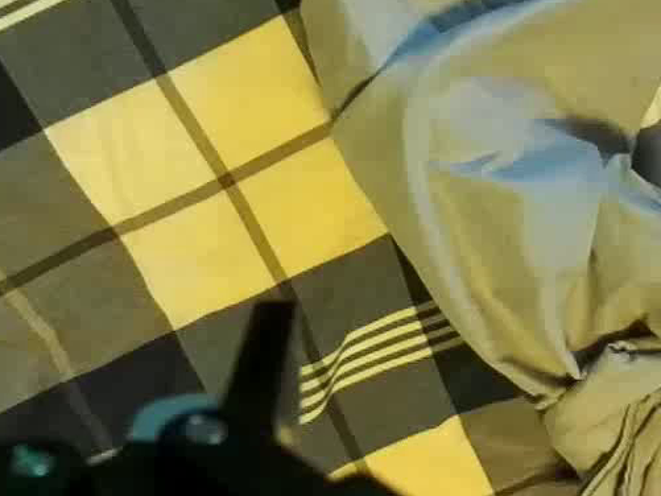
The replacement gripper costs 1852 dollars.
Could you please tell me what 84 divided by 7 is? 84 divided by 7 is 12.
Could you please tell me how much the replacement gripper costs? The replacement gripper costs 1852 dollars.
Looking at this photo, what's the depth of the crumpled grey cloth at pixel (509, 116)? Approx. 54.9 centimetres.
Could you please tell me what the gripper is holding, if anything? Nothing that can be seen
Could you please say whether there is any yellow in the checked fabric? Yes, the checked fabric has yellow in it.
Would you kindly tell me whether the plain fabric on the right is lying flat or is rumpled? The plain fabric on the right is rumpled.
